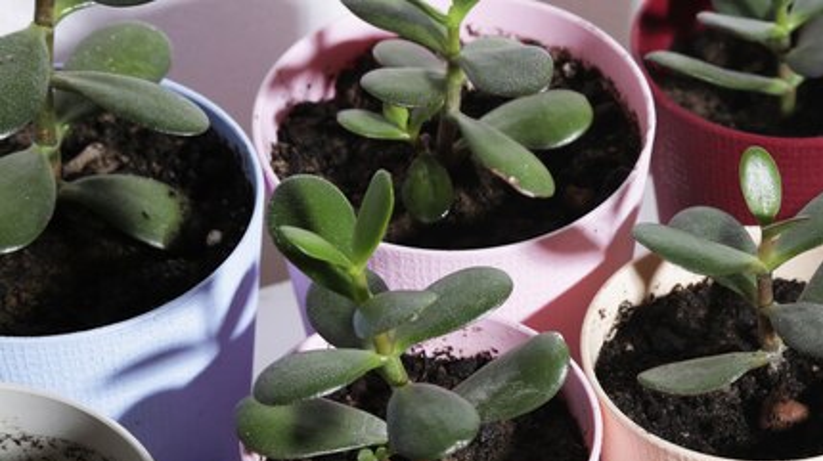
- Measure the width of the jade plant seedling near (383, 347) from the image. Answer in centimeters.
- About 8.3 centimetres.
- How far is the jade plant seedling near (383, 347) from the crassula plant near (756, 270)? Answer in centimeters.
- About 11.8 centimetres.
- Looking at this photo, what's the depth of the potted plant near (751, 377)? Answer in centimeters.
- About 80.9 centimetres.
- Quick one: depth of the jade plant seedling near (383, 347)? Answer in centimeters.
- About 73.1 centimetres.
